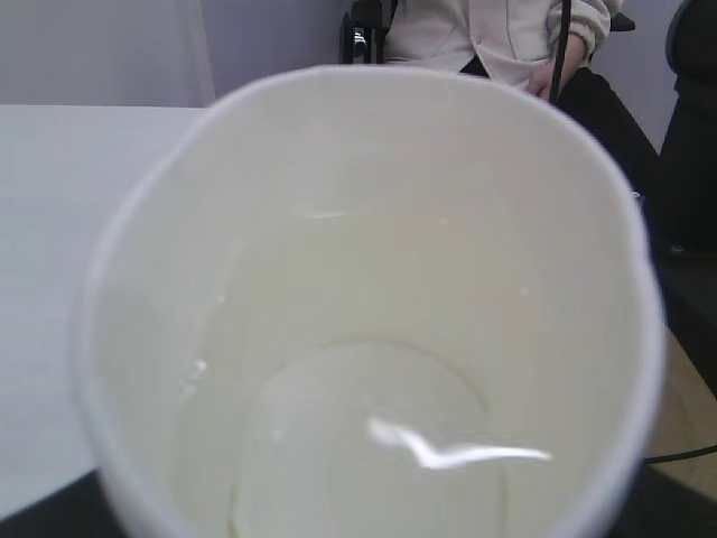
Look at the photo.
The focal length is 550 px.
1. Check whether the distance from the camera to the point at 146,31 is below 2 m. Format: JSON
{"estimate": true}
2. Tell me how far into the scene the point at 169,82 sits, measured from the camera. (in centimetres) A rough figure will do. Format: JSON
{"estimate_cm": 120}
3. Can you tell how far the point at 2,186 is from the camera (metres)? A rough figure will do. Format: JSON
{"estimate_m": 0.50}
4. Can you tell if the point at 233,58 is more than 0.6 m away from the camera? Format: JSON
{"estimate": true}
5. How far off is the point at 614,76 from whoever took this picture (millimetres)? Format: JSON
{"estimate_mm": 1484}
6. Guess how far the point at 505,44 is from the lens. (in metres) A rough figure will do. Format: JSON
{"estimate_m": 1.12}
